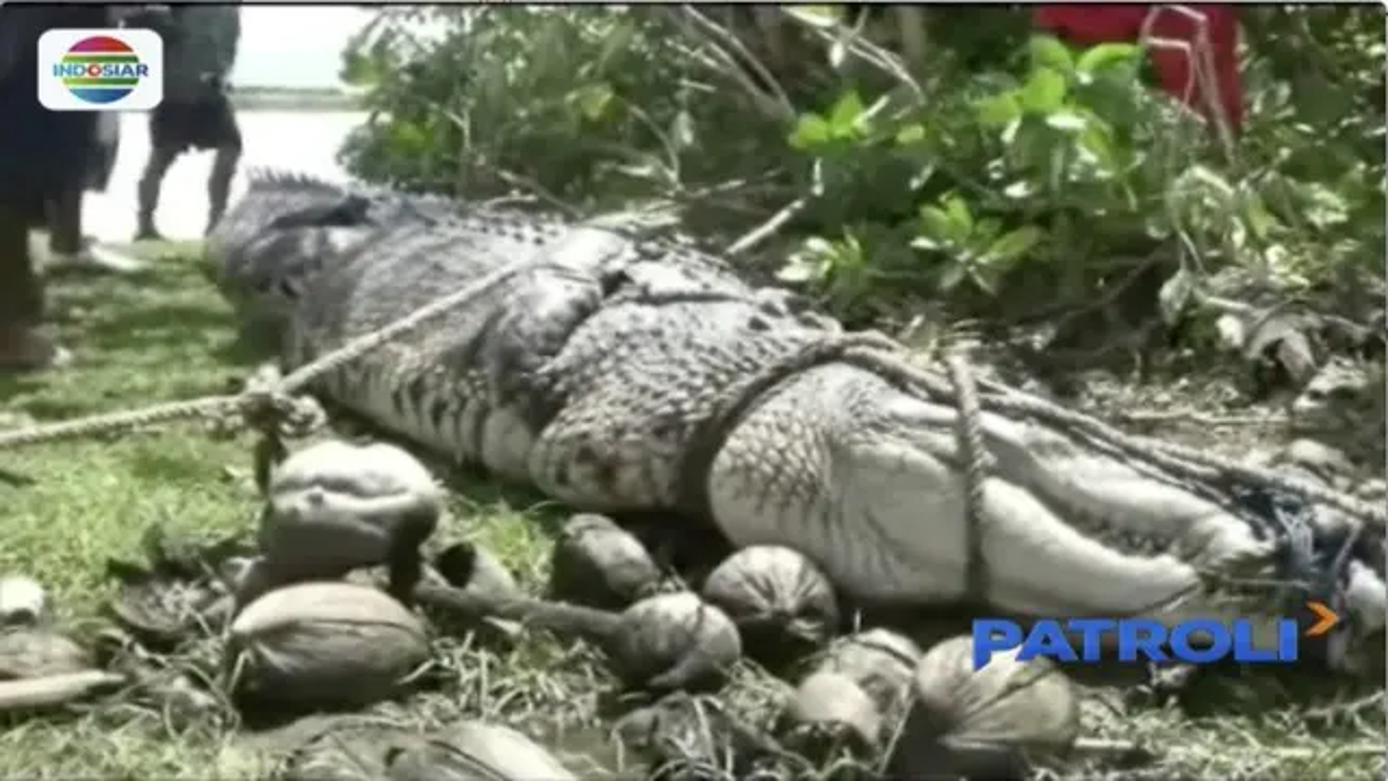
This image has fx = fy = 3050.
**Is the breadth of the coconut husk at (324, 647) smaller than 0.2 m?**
Yep.

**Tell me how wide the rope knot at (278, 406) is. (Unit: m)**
0.08 m.

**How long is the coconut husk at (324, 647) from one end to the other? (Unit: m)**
0.24 m.

